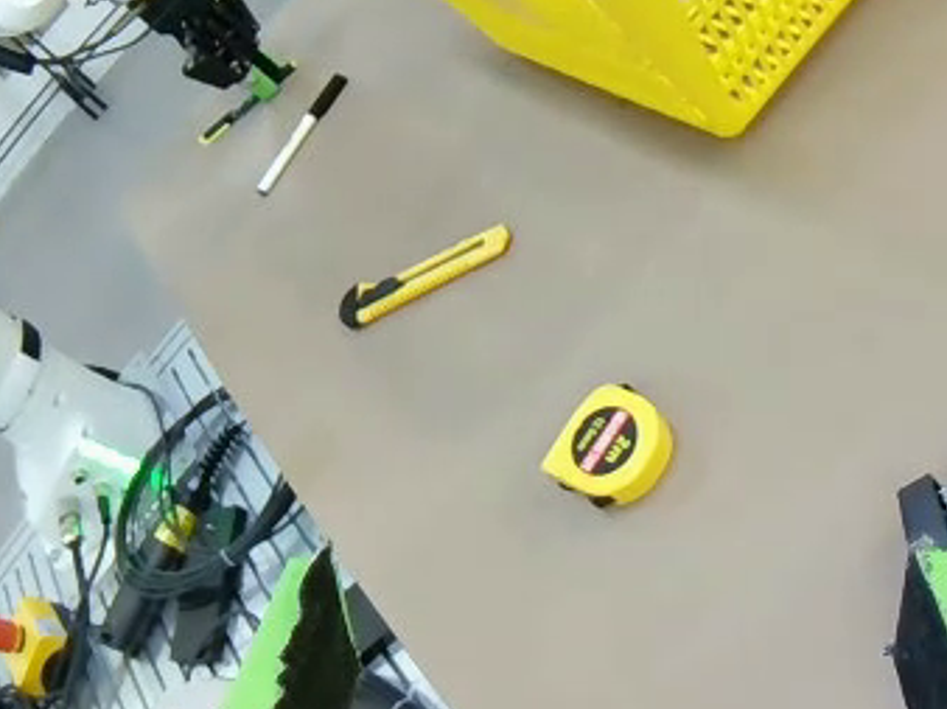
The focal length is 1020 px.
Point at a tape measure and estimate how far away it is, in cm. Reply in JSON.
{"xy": [614, 449], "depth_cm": 51.5}
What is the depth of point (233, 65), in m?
0.953
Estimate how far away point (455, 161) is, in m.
0.767
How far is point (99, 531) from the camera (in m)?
0.915
